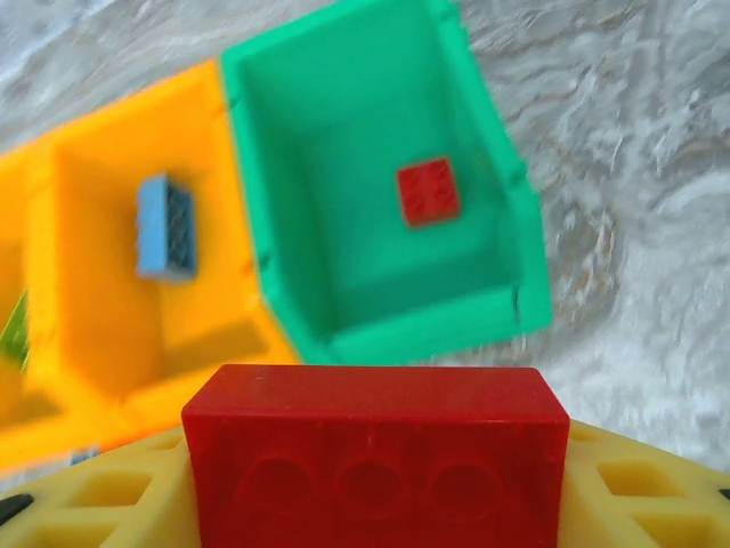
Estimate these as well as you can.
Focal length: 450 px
If only the gripper can be moved, which way, left or right, should it go in the camera image to line up with the blue brick near x=165, y=219?
=> left
In a list sorted by increasing x-coordinate, would an object exactly at the image centre come after or before the blue brick near x=165, y=219?
=> after
